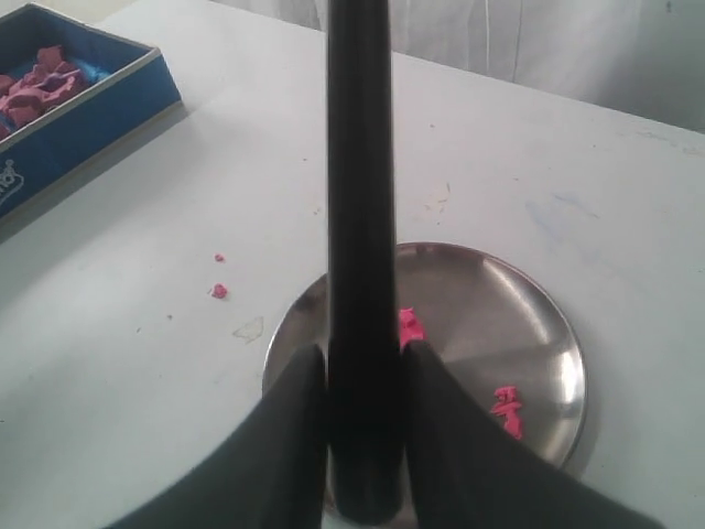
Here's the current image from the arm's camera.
distance camera the plate near (529, 331)
Answer:
Close to 18.6 inches.
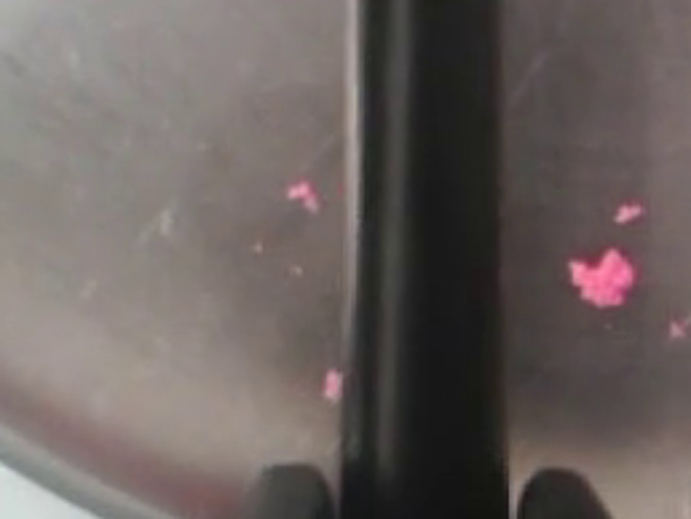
distance camera the surface at (287, 121)
Answer:
Close to 5.5 inches.
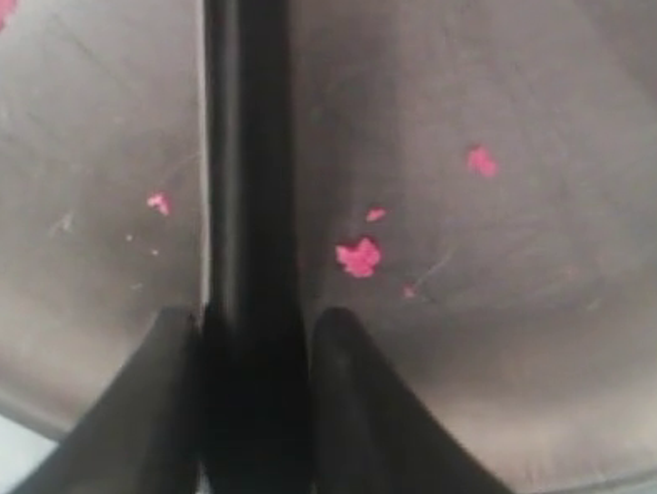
distance camera the slim black knife near (250, 85)
Answer:
Close to 4.5 inches.
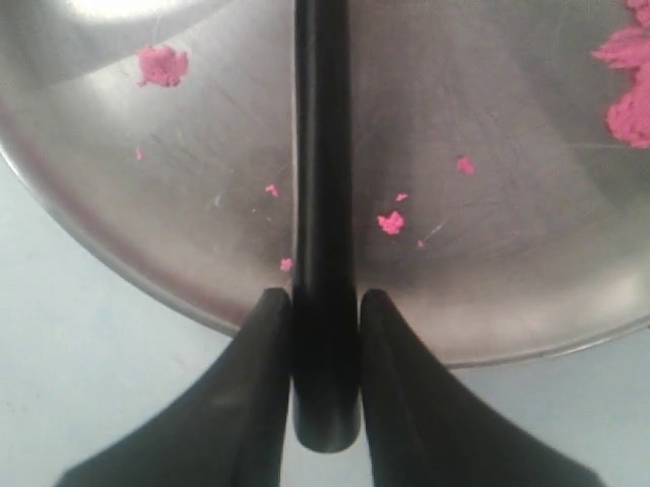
distance camera the plate near (208, 132)
Answer:
Close to 5.2 inches.
